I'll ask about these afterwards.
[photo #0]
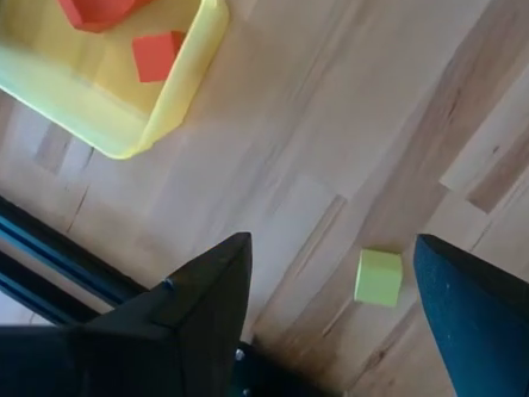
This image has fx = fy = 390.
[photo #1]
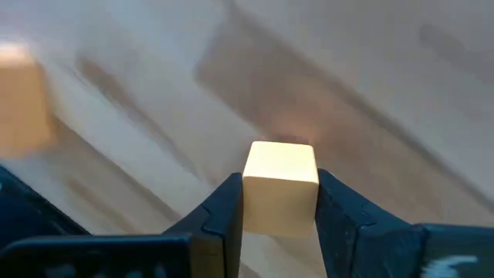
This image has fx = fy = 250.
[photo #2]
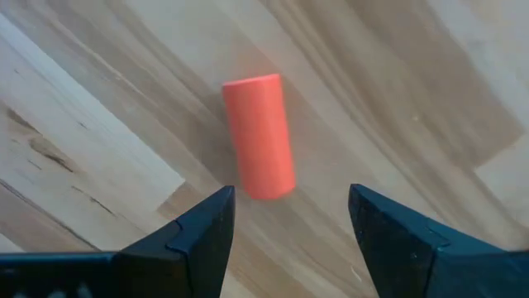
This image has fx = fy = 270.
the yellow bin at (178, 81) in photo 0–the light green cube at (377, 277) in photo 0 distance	19.1 centimeters
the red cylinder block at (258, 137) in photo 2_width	3.0 centimeters
